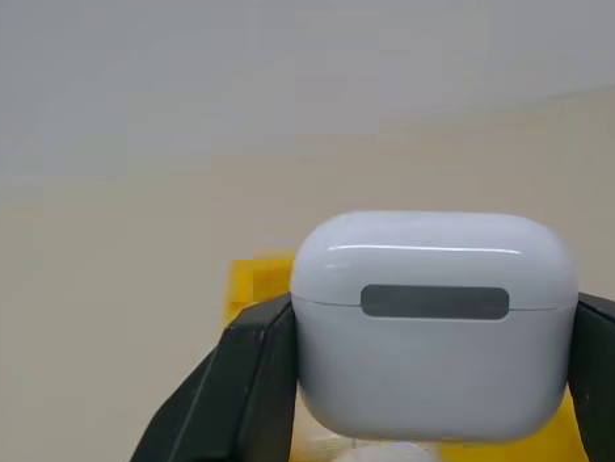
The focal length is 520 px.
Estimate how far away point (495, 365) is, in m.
0.086
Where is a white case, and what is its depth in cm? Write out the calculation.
Pixel: (436, 316)
Edges: (297, 323), (571, 329)
Apparent span = √((571 - 297)² + (329 - 323)²) = 274 px
Real span ≈ 4.6 cm
Distance from the camera = focal length · real span / apparent span = 520 · 4.6 / 274 = 8.7 cm
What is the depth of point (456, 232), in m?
0.084
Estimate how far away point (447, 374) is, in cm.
8.7
